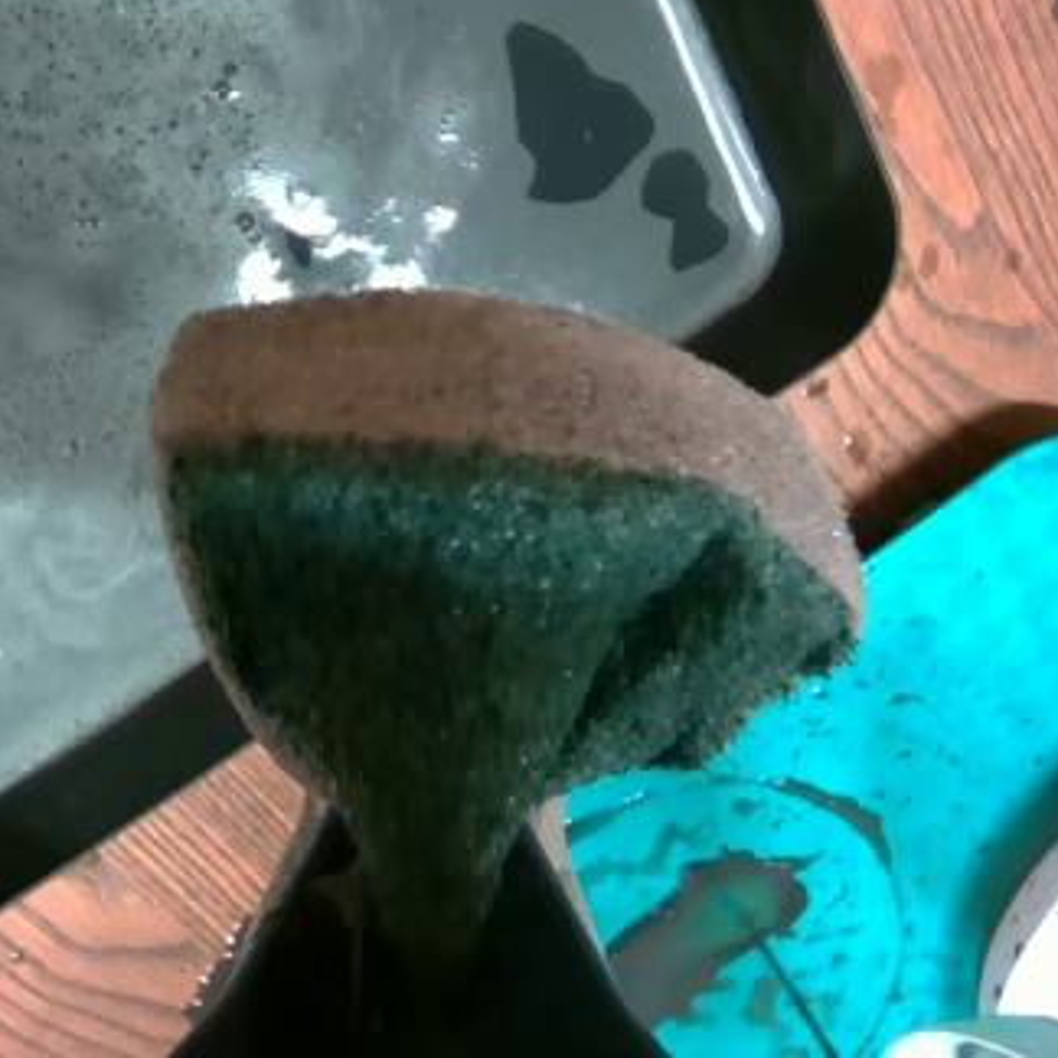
The width across the sponge works out to 1.7 inches.
The light blue plate seen at (801, 873) and the sponge seen at (514, 540) are 11.9 inches apart.
Between the light blue plate and the sponge, the one that comes first in depth is the sponge.
